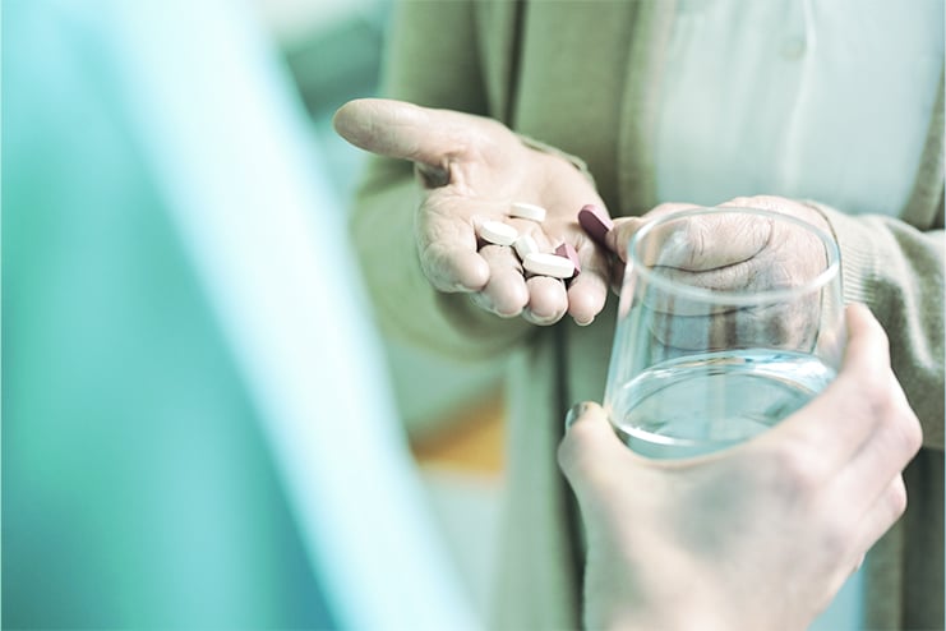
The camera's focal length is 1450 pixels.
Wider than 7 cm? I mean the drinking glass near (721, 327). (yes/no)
yes

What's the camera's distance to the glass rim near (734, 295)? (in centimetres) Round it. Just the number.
55

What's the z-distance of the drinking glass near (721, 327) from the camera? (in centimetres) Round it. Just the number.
54

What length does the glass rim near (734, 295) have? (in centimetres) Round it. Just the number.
8

